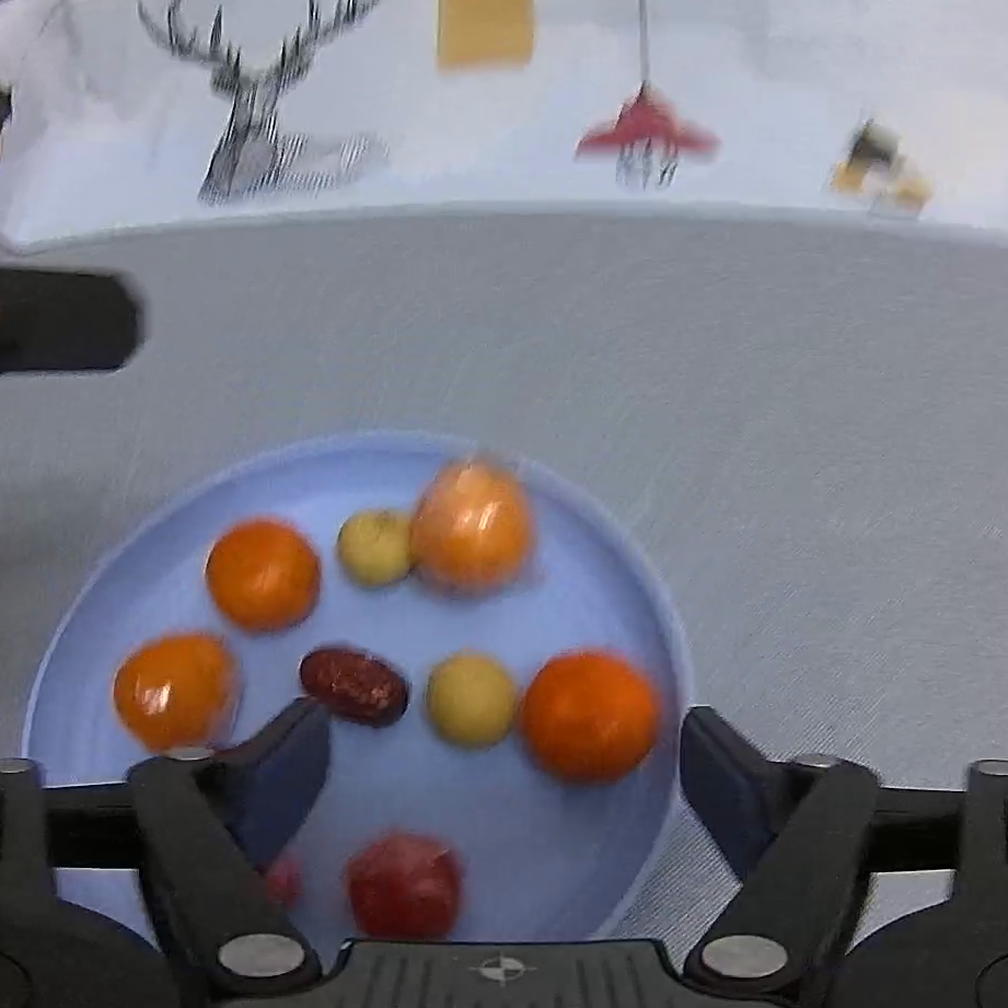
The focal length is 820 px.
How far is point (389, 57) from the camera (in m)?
0.456
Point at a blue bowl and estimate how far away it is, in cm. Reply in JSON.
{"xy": [557, 857], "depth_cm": 20.6}
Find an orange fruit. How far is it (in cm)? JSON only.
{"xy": [259, 570], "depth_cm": 24.4}
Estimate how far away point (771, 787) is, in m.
0.091
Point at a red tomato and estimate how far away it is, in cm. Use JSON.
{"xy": [405, 882], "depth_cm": 18.3}
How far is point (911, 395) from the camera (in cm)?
30.8
